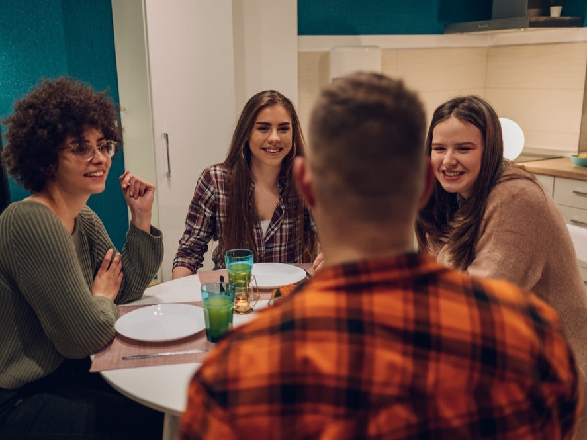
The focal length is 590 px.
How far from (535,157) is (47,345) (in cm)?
350

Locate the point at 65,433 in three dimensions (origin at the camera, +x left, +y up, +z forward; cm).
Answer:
(57, -53, 146)

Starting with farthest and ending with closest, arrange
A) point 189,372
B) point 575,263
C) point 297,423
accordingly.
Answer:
point 575,263 → point 189,372 → point 297,423

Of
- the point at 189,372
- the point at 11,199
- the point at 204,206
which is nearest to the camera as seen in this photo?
the point at 189,372

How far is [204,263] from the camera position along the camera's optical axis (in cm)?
360

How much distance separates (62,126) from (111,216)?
7.69 feet

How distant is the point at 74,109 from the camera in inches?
63.2

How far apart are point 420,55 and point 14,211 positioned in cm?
327

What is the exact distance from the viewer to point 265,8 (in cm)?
341

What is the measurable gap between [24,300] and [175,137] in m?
1.88

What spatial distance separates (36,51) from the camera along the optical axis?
340 centimetres

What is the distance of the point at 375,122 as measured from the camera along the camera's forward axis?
2.11 ft

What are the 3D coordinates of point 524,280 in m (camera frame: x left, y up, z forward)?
(-0.60, -0.16, 1.53)

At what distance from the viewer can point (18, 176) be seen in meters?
1.63

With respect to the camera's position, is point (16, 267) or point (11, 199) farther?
point (11, 199)

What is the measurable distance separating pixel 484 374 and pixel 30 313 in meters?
1.21

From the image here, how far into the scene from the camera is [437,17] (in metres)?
4.08

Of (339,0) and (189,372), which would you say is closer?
(189,372)

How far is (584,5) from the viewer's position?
3704 millimetres

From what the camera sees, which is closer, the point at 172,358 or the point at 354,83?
the point at 354,83

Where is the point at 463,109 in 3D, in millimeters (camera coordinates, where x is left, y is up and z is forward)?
(-472, 306, 1639)

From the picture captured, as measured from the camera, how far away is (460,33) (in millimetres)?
4015

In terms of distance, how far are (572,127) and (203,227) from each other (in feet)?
8.76
